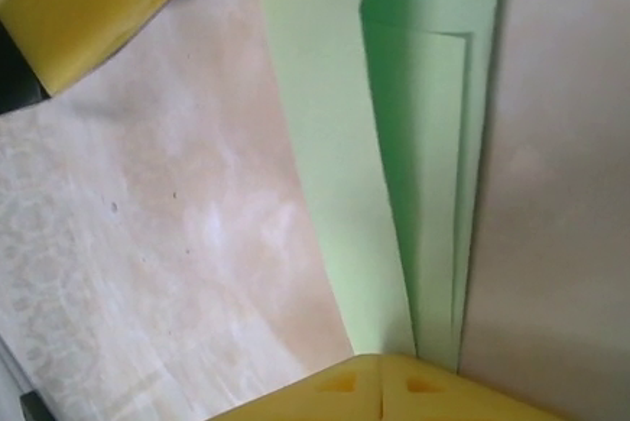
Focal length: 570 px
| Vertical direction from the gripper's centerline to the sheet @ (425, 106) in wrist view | up |
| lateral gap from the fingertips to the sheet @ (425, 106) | 0.2 inches right |
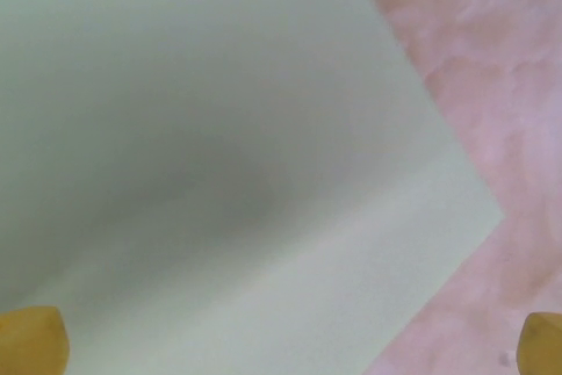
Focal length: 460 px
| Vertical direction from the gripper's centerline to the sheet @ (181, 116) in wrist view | up |
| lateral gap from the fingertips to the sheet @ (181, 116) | 1.1 inches left |
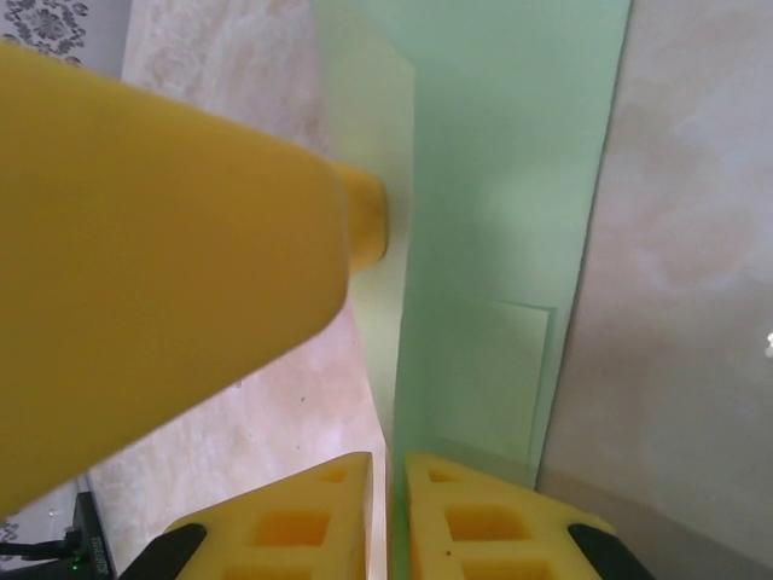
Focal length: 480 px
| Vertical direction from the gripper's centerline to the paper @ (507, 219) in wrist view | up |
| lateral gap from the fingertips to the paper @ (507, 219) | 0.9 inches right |
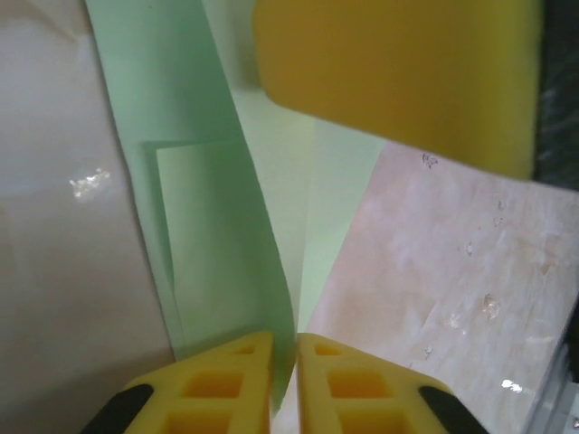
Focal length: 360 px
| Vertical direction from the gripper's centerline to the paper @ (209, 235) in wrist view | up |
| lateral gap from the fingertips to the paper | 0.7 inches left |
